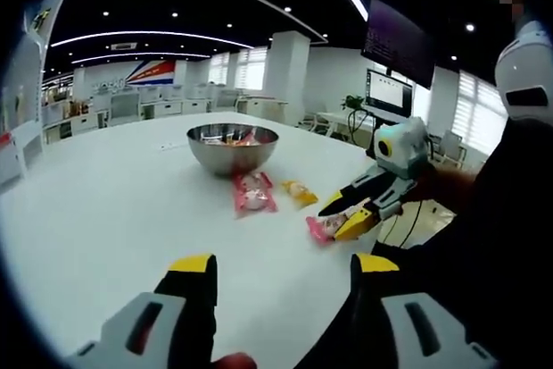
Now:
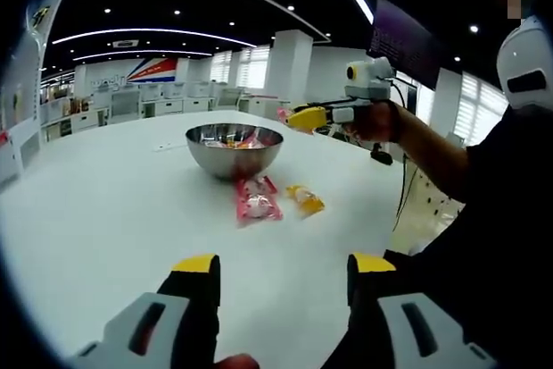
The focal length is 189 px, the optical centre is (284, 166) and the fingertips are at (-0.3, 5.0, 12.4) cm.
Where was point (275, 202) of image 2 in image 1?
[271, 196]
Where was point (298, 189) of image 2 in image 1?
[292, 184]
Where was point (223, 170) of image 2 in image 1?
[222, 166]
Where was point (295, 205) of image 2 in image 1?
[290, 198]
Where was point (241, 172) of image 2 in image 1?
[239, 168]
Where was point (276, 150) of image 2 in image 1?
[272, 147]
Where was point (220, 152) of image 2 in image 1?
[220, 149]
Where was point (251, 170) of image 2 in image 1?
[248, 166]
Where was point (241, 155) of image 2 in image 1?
[239, 152]
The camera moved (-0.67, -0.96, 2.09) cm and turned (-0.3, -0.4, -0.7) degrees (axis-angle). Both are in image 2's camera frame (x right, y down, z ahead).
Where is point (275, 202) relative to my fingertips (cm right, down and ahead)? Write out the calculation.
Same point in image 1: (271, 196)
Lens distortion: small
Without the rotation = (271, 196) rotated by (0.3, 0.4, 0.7) degrees = (272, 195)
Disparity in y = 195 − 202 = -7 px, too small to triangulate
Depth by eye ≈ 32.5 cm
Right of the camera = (x − centre x) × depth ÷ focal length = (275 − 284) × 32.5 ÷ 189 = -1.5 cm
Down from the camera = (y − centre y) × depth ÷ focal length = (202 − 166) × 32.5 ÷ 189 = 6.2 cm
From the fingertips = (right, down, depth) − fingertips = (-1.5, 6.2, 32.5) − (-0.3, 5.0, 12.4) = (-1.2, 1.2, 20.1) cm
Would closing now pinch that exact spot? no
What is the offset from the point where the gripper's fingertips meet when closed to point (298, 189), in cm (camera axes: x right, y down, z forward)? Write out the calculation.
Same point in image 1: (292, 184)
Lens distortion: small
Without the rotation = (292, 184) rotated by (0.3, 0.4, 0.7) degrees = (293, 183)
Disparity in y = 183 − 189 = -6 px, too small to triangulate
Depth by eye ≈ 34.1 cm
Right of the camera = (x − centre x) × depth ÷ focal length = (298 − 284) × 34.1 ÷ 189 = 2.5 cm
Down from the camera = (y − centre y) × depth ÷ focal length = (189 − 166) × 34.1 ÷ 189 = 4.1 cm
From the fingertips = (right, down, depth) − fingertips = (2.5, 4.1, 34.1) − (-0.3, 5.0, 12.4) = (2.8, -0.9, 21.7) cm
Would closing now pinch that exact spot? no
